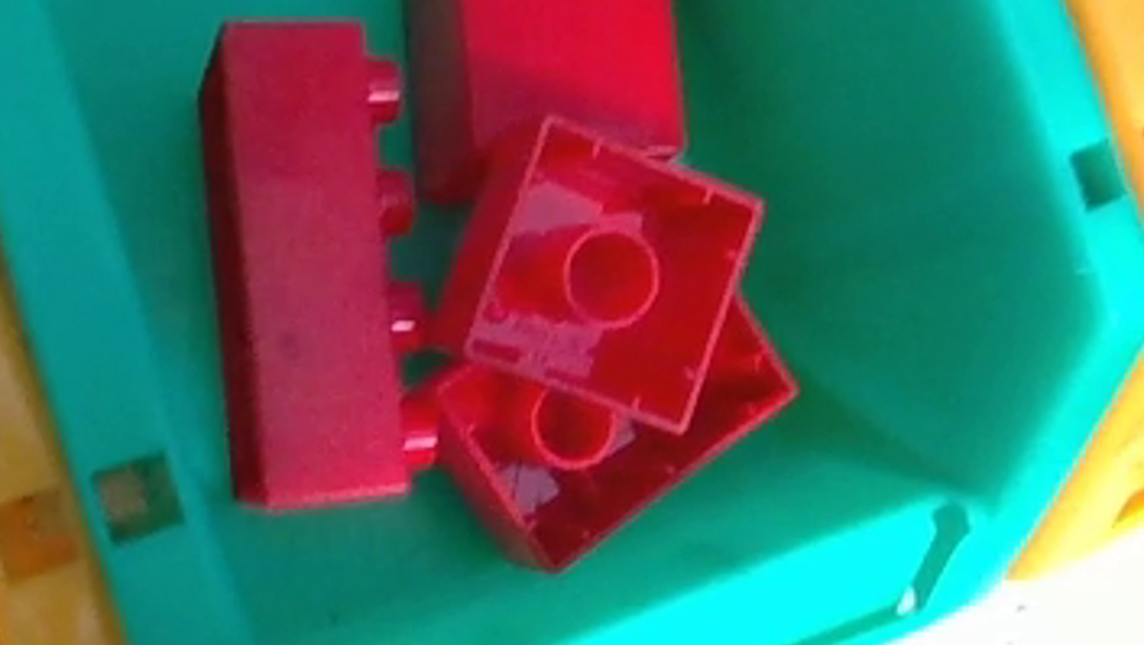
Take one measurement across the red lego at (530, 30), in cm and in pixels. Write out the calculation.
Physical span ~ 4.0 cm
Endpoints: (408, 42), (673, 18)
Span in pixels = sqrt((673 - 408)**2 + (42 - 18)**2) = 266 px
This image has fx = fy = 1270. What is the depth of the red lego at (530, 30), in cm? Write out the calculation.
Distance = focal length * physical span / span in pixels = 1270 * 4.0 / 266 = 19.1 cm
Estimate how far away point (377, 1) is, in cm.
20.3
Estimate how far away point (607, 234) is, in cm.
15.8
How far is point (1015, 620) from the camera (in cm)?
22.5
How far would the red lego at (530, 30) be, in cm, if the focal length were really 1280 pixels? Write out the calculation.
Distance = focal length * physical span / span in pixels = 1280 * 4.0 / 266 = 19.2 cm
